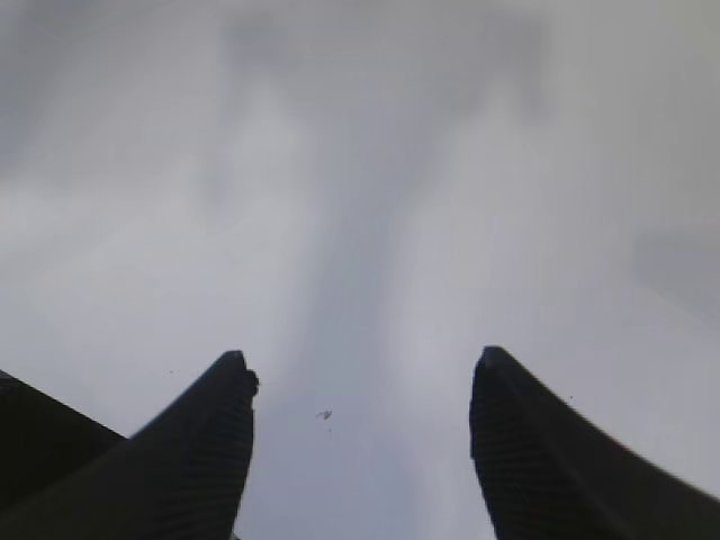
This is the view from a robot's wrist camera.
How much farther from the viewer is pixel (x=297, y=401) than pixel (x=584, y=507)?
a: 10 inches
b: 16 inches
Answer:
a: 10 inches
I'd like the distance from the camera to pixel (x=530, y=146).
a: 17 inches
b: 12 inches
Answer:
b: 12 inches
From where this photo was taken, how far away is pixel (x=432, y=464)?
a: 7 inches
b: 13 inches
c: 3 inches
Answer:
b: 13 inches
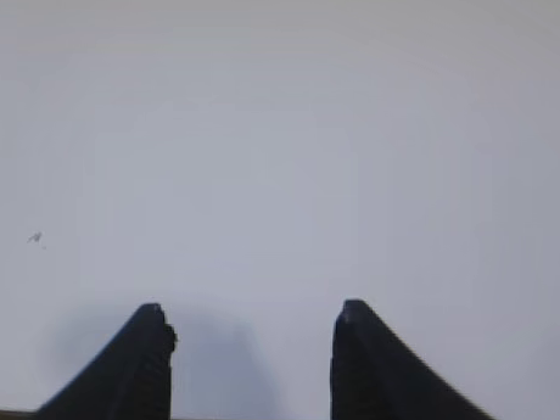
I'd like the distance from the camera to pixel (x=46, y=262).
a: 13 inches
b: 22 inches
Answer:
a: 13 inches
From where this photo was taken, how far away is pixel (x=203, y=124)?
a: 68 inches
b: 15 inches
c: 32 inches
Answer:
b: 15 inches
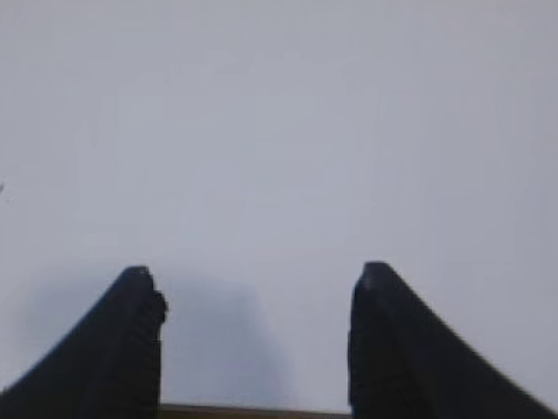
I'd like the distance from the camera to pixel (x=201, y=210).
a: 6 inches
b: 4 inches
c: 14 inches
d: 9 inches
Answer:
c: 14 inches
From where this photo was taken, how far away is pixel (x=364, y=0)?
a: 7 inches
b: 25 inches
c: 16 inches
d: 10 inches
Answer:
c: 16 inches
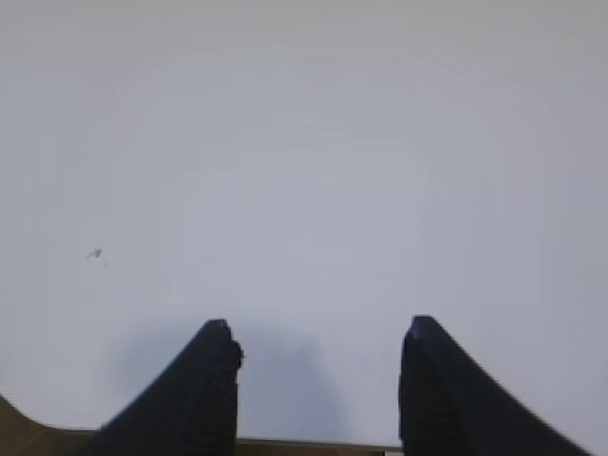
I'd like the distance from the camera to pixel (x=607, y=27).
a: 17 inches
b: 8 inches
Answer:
a: 17 inches
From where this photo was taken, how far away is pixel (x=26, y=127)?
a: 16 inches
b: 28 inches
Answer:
a: 16 inches
